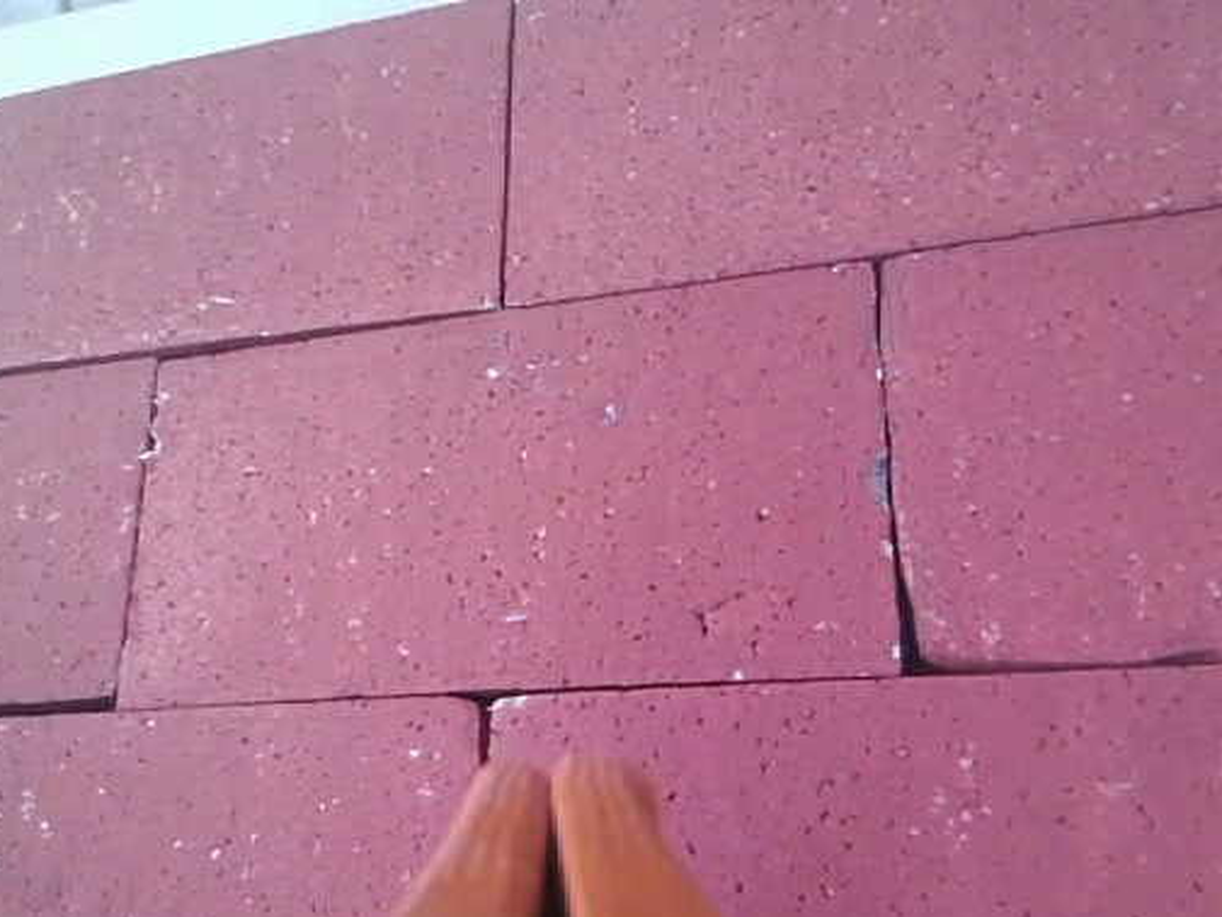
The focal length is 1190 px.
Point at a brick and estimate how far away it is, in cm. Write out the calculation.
Location: (1116, 394)
Endpoints: (1111, 228), (1125, 660)
Size in pixels = sqrt((1125 - 1111)^2 + (660 - 228)^2) = 432 px
Real size: about 11.5 cm
Depth = focal length * real size / size in pixels = 1190 * 11.5 / 432 = 31.7 cm
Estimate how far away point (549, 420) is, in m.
0.357
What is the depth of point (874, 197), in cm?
34.3
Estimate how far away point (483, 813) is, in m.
0.102
